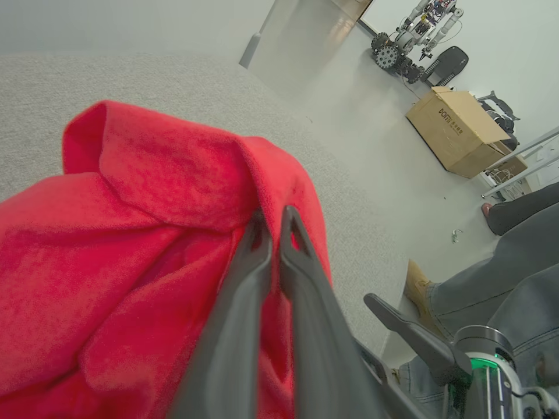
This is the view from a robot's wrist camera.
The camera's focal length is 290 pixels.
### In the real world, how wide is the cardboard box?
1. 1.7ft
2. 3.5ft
1

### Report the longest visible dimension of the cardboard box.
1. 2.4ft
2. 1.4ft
1

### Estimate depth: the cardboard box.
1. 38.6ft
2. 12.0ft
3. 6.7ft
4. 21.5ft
3

